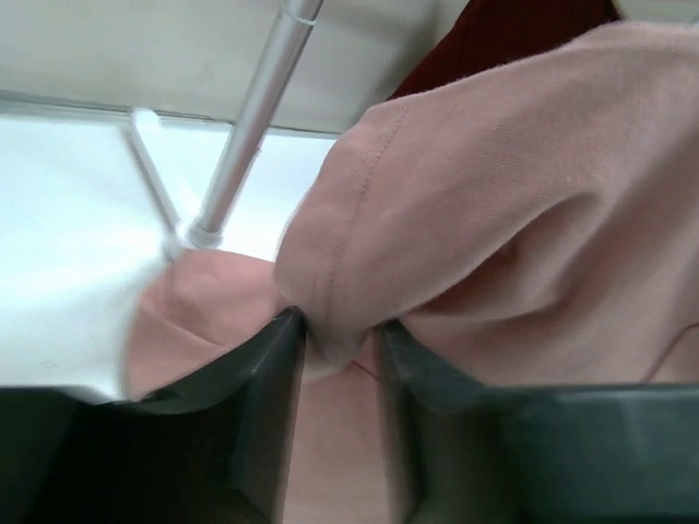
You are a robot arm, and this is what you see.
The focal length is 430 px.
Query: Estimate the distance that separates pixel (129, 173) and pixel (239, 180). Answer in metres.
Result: About 0.172 metres apart.
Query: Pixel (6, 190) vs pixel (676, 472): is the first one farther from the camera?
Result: Yep
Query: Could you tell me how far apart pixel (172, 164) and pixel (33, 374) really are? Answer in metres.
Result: Looks like 0.249 metres.
